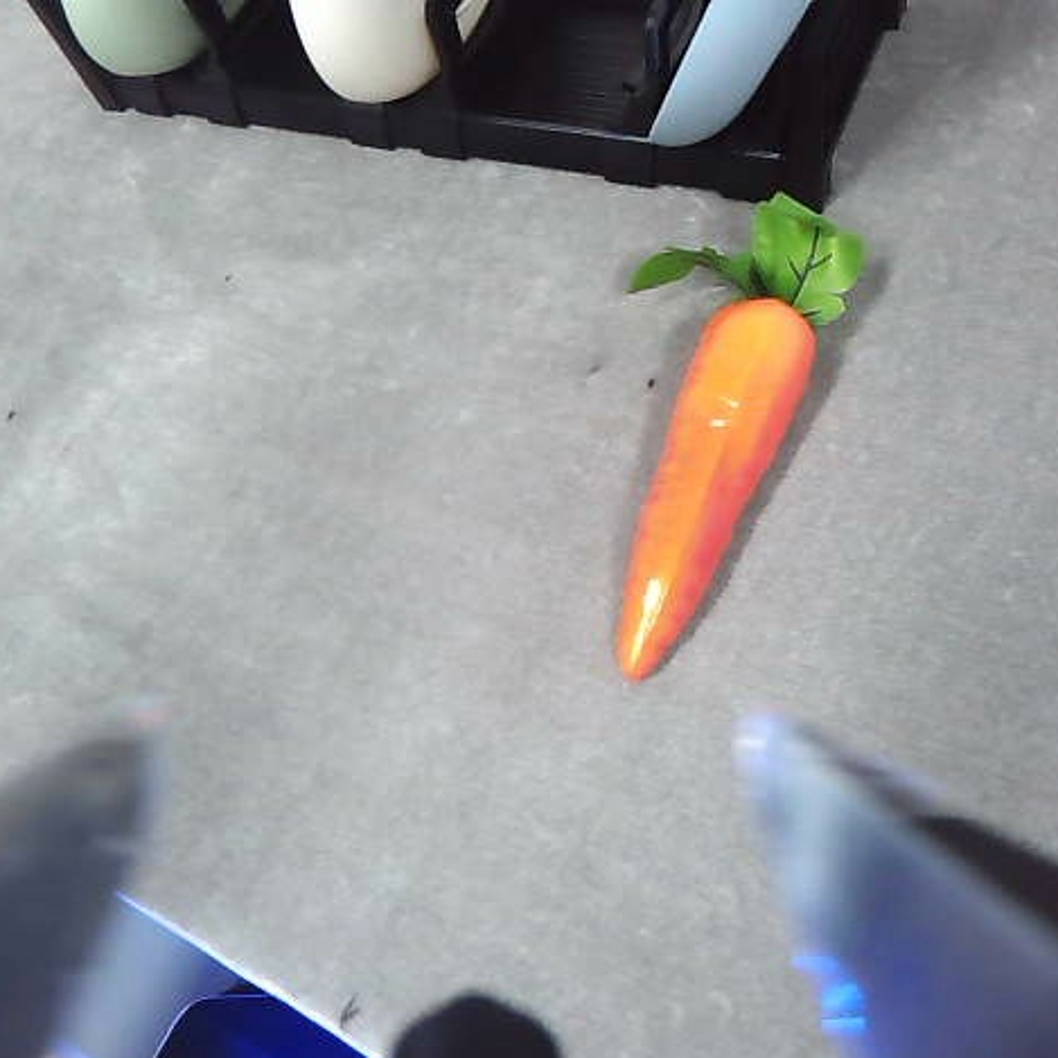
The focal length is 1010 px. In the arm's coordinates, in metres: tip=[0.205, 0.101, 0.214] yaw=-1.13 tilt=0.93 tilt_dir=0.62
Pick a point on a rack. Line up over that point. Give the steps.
Rack: pixel (556, 84)
Going straight down, the gripper lands at: (611, 964)
Error right in the image ≈ 0.001 m
Error up in the image ≈ 0.390 m
Image right, in the arm's axes = (cos(yaw), sin(yaw)) = (cos(-1.13), sin(-1.13)) = (0.427, -0.904)
Image up, in the arm's axes = (-sin(yaw), cos(yaw)) = (0.904, 0.427)
Move = error right * image right + error up * image up = 0.001 * (0.427, -0.904) + 0.390 * (0.904, 0.427) = (0.353, 0.166) m
Target = tip + move = (0.205, 0.101) + (0.353, 0.166) = (0.558, 0.267) m
Distance to move = sqrt(0.353^2 + 0.166^2) = 0.390 m
Lined up already (within 0.02 m)? 0.390 >= 0.02, so no
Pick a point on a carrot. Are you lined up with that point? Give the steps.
Carrot: pixel (750, 371)
Going straight down, the gripper lands at: (611, 964)
Error right in the image ≈ 0.064 m
Error up in the image ≈ 0.182 m
Image right, in the arm's axes = (cos(yaw), sin(yaw)) = (cos(-1.13), sin(-1.13)) = (0.427, -0.904)
Image up, in the arm's axes = (-sin(yaw), cos(yaw)) = (0.904, 0.427)
Move = error right * image right + error up * image up = 0.064 * (0.427, -0.904) + 0.182 * (0.904, 0.427) = (0.192, 0.020) m
Target = tip + move = (0.205, 0.101) + (0.192, 0.020) = (0.397, 0.121) m
Distance to move = sqrt(0.192^2 + 0.020^2) = 0.193 m
Lined up (within 0.02 m)? 0.193 >= 0.02, so no
